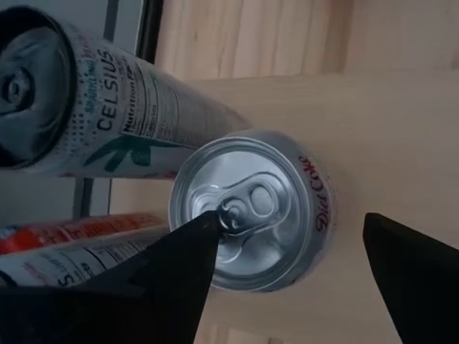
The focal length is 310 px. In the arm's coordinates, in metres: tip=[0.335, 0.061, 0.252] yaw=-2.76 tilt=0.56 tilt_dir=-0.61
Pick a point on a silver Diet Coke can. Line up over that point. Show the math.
Silver Diet Coke can: pixel (249, 210)
Going straight down, the gripper lands at: (294, 228)
Gap right in the image ≈ -0.016 m
Gap up in the image ≈ 0.006 m
Image right, in the arm's axes = (cos(yaw), sin(yaw)) = (cos(-2.76), sin(-2.76)) = (-0.928, -0.372)
Image up, in the arm's axes = (-sin(yaw), cos(yaw)) = (0.372, -0.928)
Move = gap right × image right + gap up × image up = -0.016 × (-0.928, -0.372) + 0.006 × (0.372, -0.928) = (0.017, 0.000) m
Goal = tip + move = (0.335, 0.061) + (0.017, 0.000) = (0.352, 0.061) m
Distance to move = √(0.017² + 0.000²) = 0.017 m
Lined up to begin with (within 0.02 m)? 0.017 < 0.02, so yes
